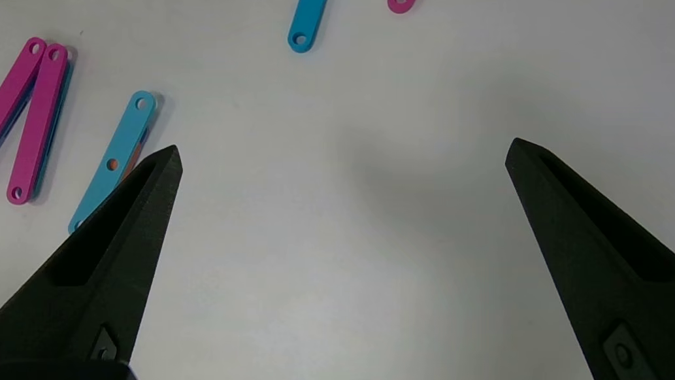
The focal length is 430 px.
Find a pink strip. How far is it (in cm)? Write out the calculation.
Pixel: (54, 62)
Edges: (17, 204), (59, 44)
Span in pixels = √((59 − 17)² + (204 − 44)²) = 165 px
True span ≈ 12.8 cm
Distance from the camera = focal length × true span / span in pixels = 430 × 12.8 / 165 = 33.4 cm
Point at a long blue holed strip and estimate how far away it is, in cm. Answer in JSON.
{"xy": [117, 162], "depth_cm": 31.3}
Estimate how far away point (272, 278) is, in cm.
28.9
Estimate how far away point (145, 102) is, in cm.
31.7
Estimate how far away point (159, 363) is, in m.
0.295
